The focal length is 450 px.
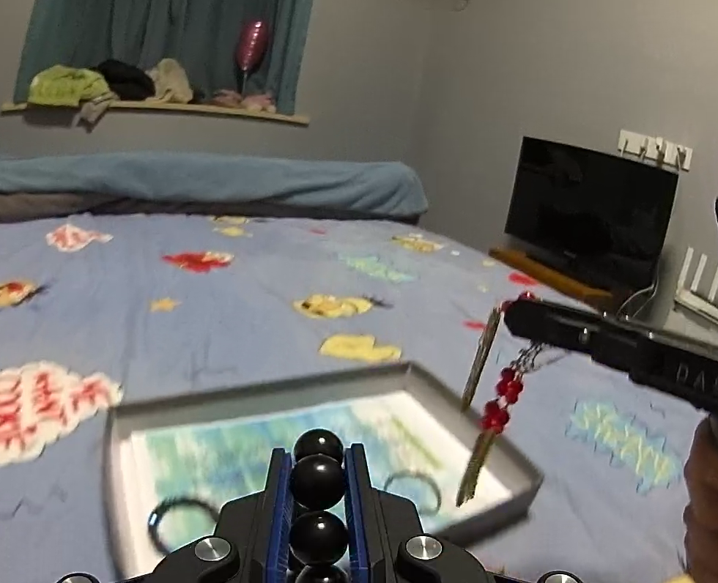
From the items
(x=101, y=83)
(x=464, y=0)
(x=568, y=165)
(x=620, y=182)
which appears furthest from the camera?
(x=464, y=0)

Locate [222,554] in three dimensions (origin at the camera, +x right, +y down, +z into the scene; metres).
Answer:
(-0.024, 0.046, 0.066)

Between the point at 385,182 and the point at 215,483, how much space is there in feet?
3.904

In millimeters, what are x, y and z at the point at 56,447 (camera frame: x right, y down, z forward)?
(-237, 116, 280)

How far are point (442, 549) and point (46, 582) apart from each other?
0.253 m

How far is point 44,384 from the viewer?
344 mm

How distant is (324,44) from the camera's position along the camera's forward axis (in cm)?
223.9

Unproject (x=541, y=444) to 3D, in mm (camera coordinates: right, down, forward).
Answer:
(183, 144, 402)

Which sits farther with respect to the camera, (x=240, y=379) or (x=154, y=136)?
(x=154, y=136)

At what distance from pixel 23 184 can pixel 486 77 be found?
83.70 inches

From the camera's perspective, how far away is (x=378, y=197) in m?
1.353

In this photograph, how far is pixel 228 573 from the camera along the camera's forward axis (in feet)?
0.212

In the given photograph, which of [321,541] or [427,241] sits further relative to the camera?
[427,241]

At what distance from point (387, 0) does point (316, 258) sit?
7.250 feet

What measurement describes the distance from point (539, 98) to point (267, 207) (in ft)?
4.797

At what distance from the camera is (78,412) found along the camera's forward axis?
0.328 m

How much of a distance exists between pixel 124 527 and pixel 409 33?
9.329 feet

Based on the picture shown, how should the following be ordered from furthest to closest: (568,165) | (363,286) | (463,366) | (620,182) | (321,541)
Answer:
(568,165) > (620,182) > (363,286) > (463,366) > (321,541)

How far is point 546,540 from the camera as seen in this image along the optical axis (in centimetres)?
27.9

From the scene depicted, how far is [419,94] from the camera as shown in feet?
8.444

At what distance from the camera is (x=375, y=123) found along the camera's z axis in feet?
8.425

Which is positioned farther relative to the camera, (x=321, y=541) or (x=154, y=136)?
(x=154, y=136)

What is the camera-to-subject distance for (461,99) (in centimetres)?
228.2
